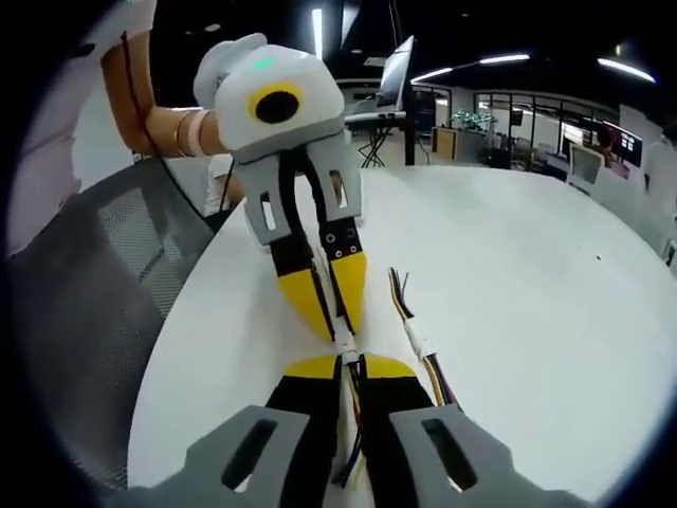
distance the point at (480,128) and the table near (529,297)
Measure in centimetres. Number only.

587.0

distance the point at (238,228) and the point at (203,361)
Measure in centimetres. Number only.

24.4

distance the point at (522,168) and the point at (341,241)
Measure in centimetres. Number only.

518.8

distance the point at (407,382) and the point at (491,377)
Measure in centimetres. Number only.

8.5

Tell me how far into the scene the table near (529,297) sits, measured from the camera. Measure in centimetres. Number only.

16.0

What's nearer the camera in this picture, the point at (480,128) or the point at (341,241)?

point at (341,241)

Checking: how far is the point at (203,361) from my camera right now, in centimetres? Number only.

13.7

